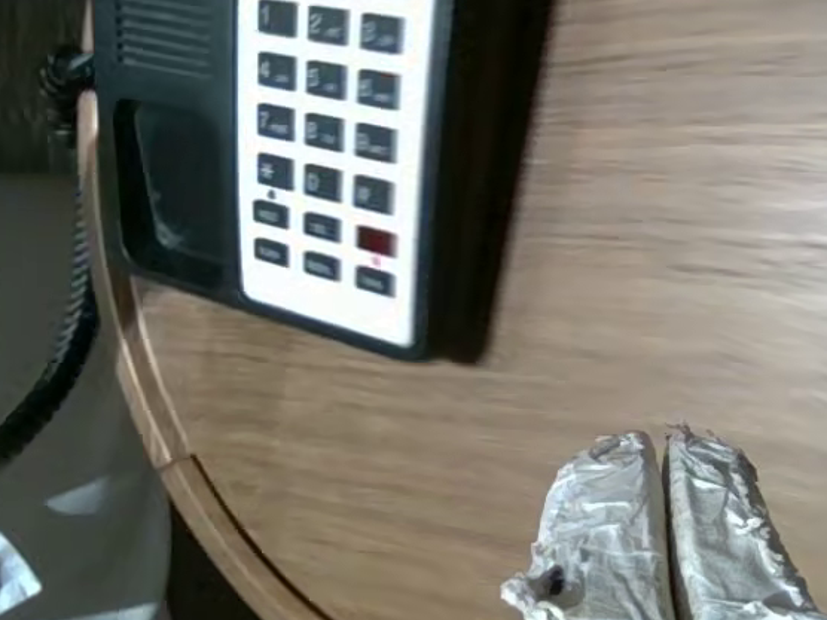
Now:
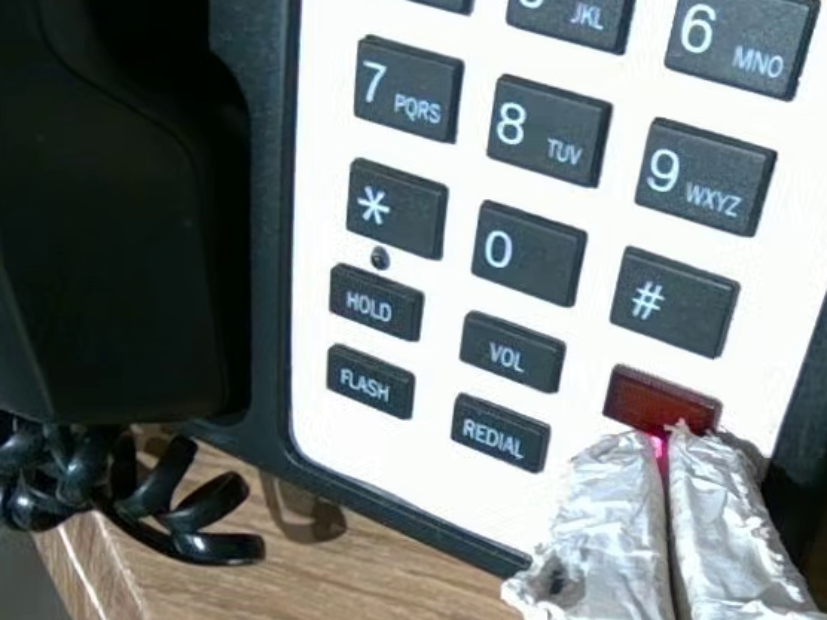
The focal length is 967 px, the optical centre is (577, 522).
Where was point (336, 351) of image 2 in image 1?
[258, 240]
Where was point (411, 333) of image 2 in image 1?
[284, 225]
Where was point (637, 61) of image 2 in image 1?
[350, 99]
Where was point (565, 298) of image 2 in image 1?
[338, 196]
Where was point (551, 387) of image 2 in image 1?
[336, 239]
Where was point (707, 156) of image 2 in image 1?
[376, 131]
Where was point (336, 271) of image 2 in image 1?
[255, 199]
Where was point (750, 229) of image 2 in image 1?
[394, 158]
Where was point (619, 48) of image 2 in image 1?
[344, 94]
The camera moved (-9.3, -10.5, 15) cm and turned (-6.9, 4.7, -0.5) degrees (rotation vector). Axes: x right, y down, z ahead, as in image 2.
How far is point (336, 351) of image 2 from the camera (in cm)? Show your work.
Same point in image 1: (258, 240)
Lens distortion: small
Corrected for the turn = (258, 240) rotated by (6.9, -4.7, 0.5) degrees = (154, 93)
Disparity in y = 93 - 351 = -258 px
Pixels from centre = 93 - 522 = -429 px
Depth = (focal length * move down - pixels from centre * move ahead) / disparity = (967 * (-10.5) - (-429) * 15) / (-258) = (-10153.5 - (-6435)) / (-258) = -3718.5 / (-258) = 14.4 cm
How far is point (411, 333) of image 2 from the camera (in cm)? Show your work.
Same point in image 1: (284, 225)
Lens distortion: small
Corrected for the turn = (284, 225) rotated by (6.9, -4.7, 0.5) degrees = (182, 78)
Disparity in y = 78 - 333 = -255 px
Pixels from centre = 78 - 522 = -444 px
Depth = (focal length * move down - pixels from centre * move ahead) / disparity = (967 * (-10.5) - (-444) * 15) / (-255) = (-10153.5 - (-6660)) / (-255) = -3493.5 / (-255) = 13.7 cm
